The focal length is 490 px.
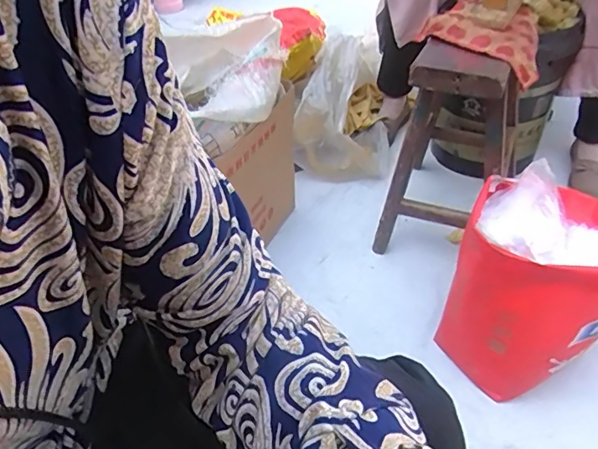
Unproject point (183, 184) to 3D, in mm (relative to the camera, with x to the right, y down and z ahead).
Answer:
(-57, -20, 246)

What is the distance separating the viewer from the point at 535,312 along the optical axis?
2.181 feet

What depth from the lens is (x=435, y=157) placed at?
4.122ft

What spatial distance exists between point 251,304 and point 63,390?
0.397 feet

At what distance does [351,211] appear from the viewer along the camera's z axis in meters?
1.162

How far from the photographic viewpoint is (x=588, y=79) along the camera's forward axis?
1.030m

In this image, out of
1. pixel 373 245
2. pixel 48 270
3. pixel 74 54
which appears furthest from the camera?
pixel 373 245

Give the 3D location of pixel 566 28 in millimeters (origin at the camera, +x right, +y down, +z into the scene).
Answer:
(539, -396, 984)

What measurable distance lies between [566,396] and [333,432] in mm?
683

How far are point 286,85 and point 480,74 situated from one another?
0.362 metres

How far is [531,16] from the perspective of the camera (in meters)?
0.893

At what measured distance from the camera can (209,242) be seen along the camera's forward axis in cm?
26.8

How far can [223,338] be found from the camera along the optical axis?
29.7 centimetres

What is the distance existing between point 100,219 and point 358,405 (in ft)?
0.535

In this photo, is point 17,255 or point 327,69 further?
point 327,69

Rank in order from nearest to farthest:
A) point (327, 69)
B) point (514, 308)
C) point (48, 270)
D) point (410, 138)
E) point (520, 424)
point (48, 270)
point (514, 308)
point (520, 424)
point (410, 138)
point (327, 69)

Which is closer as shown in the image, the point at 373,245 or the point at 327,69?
the point at 373,245

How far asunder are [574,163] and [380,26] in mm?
570

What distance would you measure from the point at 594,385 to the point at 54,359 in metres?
0.833

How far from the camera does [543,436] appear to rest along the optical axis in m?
0.733

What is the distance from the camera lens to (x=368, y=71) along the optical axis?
1.333m

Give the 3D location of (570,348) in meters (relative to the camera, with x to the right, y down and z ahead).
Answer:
(0.388, 0.177, 0.697)

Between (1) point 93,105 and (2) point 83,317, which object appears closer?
(1) point 93,105
